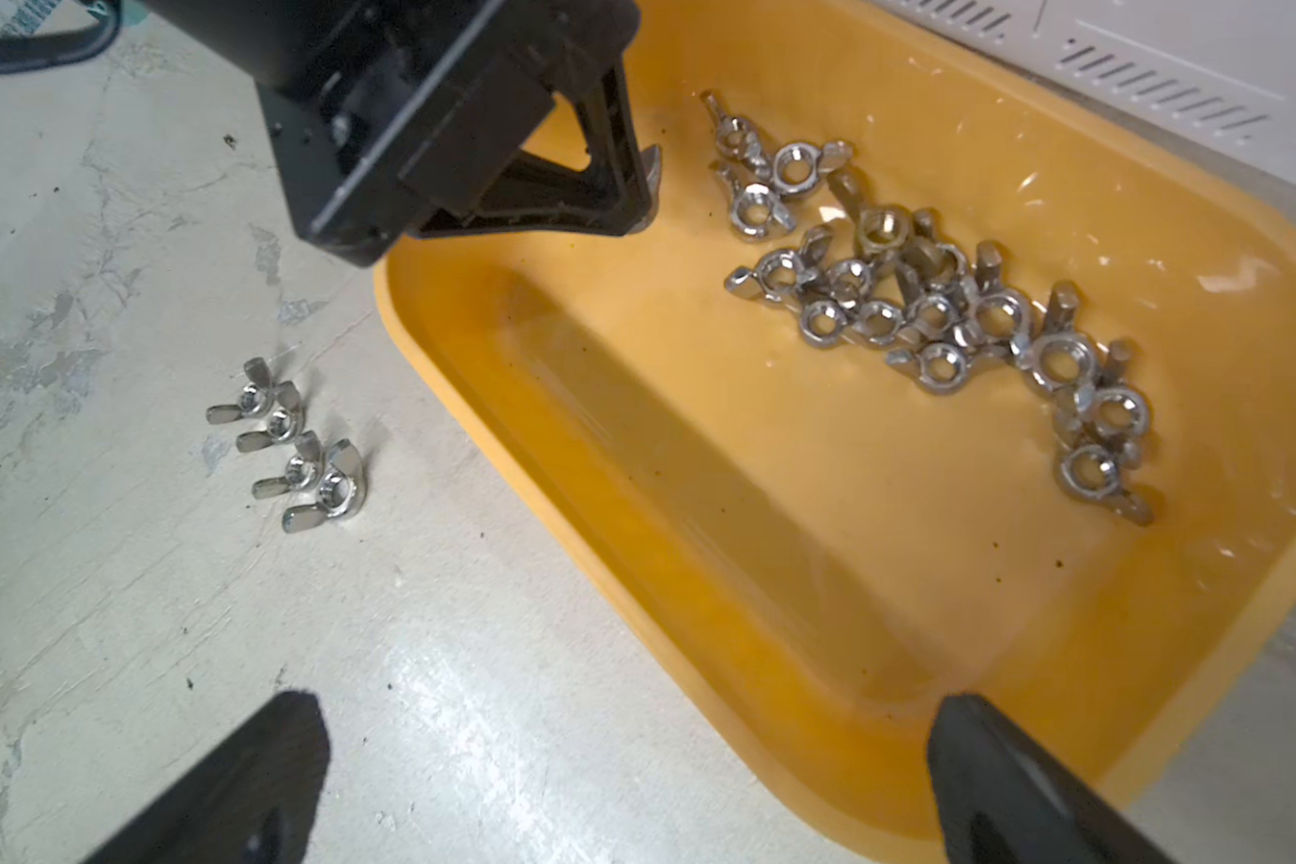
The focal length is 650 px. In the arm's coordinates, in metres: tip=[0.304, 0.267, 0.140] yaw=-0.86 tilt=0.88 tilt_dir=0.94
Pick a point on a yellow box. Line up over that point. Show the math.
Yellow box: pixel (825, 530)
Going straight down, the gripper lands at: (698, 706)
Offset right in the image ≈ 0.033 m
Offset up in the image ≈ 0.046 m
Image right, in the arm's axes = (cos(yaw), sin(yaw)) = (cos(-0.86), sin(-0.86)) = (0.652, -0.758)
Image up, in the arm's axes = (-sin(yaw), cos(yaw)) = (0.758, 0.652)
Move = offset right × image right + offset up × image up = 0.033 × (0.652, -0.758) + 0.046 × (0.758, 0.652) = (0.056, 0.005) m
New position = tip + move = (0.304, 0.267) + (0.056, 0.005) = (0.360, 0.272) m
Length of the move = √(0.056² + 0.005²) = 0.056 m
Lined up to begin with (within 0.02 m)? 0.056 ≥ 0.02, so no
